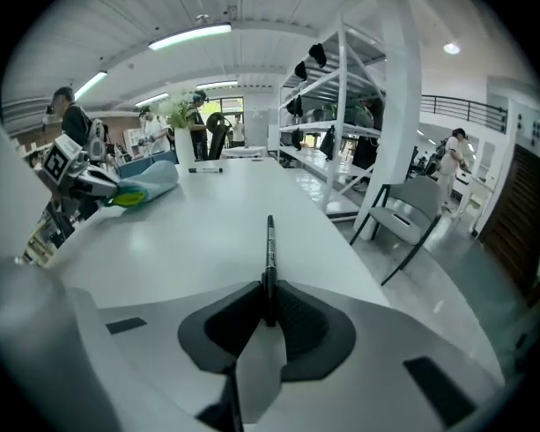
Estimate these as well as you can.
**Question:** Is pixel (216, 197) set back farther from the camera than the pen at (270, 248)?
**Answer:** yep

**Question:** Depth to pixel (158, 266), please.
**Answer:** Close to 0.122 meters.

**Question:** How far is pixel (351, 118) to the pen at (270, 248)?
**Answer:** My estimate is 1.336 meters.

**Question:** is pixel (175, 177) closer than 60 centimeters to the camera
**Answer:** yep

